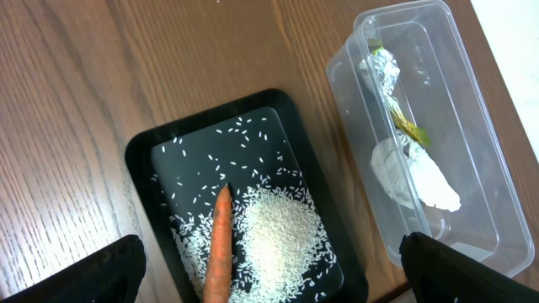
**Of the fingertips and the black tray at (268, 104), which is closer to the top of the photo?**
the black tray at (268, 104)

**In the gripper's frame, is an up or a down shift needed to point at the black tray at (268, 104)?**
down

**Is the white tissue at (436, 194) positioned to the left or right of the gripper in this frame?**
right

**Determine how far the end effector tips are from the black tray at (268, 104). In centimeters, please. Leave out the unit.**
25.6

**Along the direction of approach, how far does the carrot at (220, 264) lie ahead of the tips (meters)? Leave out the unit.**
0.134

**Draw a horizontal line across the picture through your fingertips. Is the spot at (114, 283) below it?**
yes

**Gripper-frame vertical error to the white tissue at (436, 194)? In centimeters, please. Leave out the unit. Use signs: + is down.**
12.7

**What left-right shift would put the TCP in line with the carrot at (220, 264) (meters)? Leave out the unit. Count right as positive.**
-0.053

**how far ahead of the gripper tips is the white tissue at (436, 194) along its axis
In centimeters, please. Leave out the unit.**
21.5

